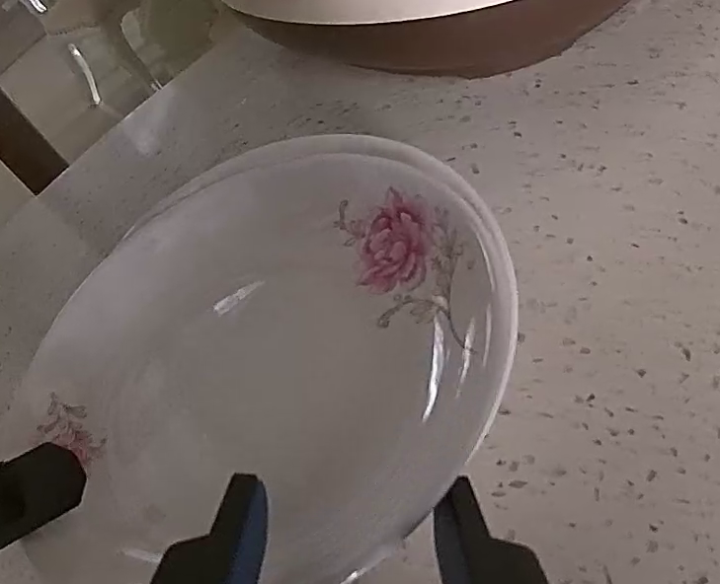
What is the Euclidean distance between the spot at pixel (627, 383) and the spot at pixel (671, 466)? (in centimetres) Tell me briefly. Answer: Straight line: 2.6 cm.
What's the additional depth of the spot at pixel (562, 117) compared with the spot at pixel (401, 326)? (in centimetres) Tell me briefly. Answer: My estimate is 5.1 cm.
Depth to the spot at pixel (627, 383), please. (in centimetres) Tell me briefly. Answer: It's 14.8 cm away.
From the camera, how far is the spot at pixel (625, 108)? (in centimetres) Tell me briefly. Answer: Maybe 19.9 cm.
